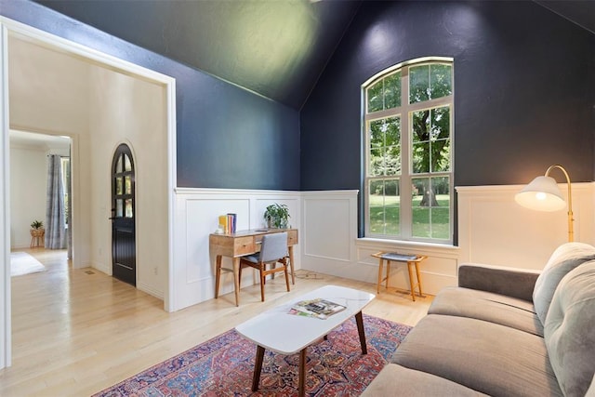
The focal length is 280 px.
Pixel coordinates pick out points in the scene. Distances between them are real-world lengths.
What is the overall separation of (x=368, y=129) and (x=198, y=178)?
2391 millimetres

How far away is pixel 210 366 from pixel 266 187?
2.48 metres

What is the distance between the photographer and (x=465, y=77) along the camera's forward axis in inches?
124

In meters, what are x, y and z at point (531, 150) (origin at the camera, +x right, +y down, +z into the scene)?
(2.29, -0.47, 2.76)

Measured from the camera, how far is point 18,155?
21.7 feet

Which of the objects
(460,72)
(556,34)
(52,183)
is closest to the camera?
(556,34)

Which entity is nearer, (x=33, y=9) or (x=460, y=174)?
(x=33, y=9)

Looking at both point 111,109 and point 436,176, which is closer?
point 436,176

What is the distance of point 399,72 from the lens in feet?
12.2

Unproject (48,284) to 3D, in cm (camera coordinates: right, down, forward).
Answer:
(-327, 114, 370)

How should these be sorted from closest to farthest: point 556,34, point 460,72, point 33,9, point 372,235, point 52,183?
point 33,9, point 556,34, point 460,72, point 372,235, point 52,183

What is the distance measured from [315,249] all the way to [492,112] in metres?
2.84

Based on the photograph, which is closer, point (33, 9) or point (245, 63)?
point (33, 9)

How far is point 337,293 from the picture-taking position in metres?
2.16

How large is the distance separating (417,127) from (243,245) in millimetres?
2593

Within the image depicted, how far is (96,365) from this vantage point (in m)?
1.93

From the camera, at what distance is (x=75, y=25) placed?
2.25m

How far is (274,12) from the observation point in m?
3.22

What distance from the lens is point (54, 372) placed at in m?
1.87

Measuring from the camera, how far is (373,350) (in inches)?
82.4

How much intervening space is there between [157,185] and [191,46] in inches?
61.1

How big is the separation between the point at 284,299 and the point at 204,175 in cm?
169

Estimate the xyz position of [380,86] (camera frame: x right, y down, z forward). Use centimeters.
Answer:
(115, -154, 388)
